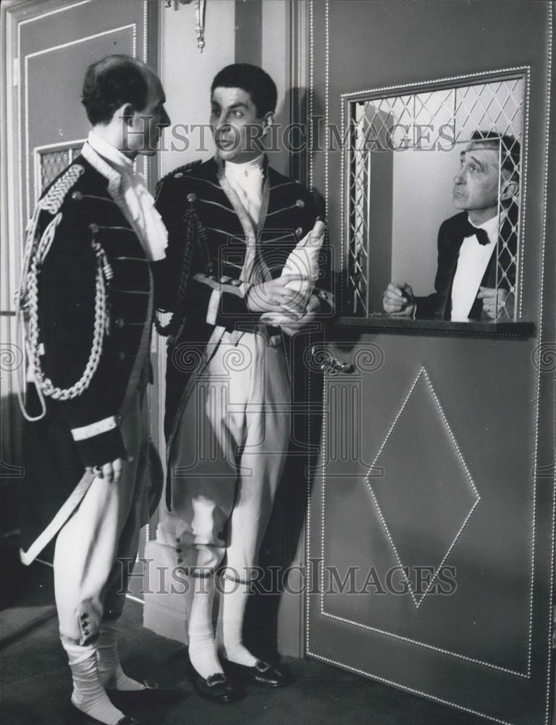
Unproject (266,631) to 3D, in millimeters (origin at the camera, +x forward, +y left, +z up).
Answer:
(2385, 36, -813)

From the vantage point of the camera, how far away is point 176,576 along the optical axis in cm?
223

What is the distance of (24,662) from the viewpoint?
84.3 inches

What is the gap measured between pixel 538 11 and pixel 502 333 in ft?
2.46

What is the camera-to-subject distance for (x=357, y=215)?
88.7 inches

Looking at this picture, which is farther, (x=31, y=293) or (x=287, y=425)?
(x=287, y=425)

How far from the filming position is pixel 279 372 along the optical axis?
2178 millimetres

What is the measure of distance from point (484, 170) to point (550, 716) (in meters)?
1.41

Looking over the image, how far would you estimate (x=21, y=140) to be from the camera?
218 cm

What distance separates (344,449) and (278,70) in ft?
3.49

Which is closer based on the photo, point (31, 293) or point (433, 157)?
point (31, 293)

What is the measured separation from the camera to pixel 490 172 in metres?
2.09

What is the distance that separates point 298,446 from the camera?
7.45 ft

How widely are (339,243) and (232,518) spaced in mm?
824

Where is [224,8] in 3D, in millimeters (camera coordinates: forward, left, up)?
(2094, 143, 938)

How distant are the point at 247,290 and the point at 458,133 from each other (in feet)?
2.41

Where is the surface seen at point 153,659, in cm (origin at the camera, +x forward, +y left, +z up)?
(217, 34, -81)

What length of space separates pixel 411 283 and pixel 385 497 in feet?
2.14

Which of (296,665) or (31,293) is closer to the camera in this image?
(31,293)

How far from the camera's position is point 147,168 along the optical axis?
204 centimetres

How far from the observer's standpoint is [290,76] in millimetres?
2162
